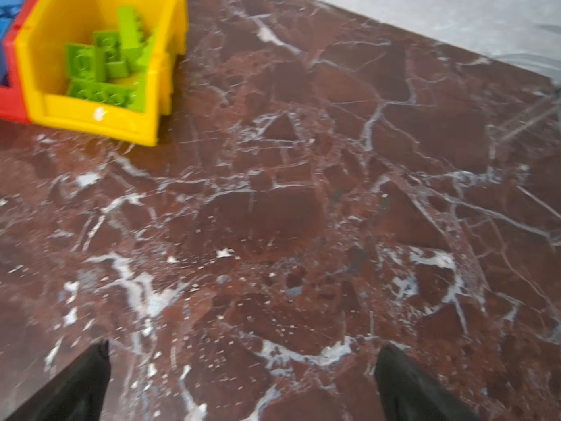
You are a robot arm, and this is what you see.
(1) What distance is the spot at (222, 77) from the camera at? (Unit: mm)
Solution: 335 mm.
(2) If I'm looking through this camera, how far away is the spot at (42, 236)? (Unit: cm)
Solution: 22.5 cm.
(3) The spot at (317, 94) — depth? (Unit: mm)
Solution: 362 mm.
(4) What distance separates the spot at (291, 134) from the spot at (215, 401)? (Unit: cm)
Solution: 26.6 cm.
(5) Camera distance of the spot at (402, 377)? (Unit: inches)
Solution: 3.4 in.
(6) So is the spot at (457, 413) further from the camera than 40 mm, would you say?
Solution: Yes.
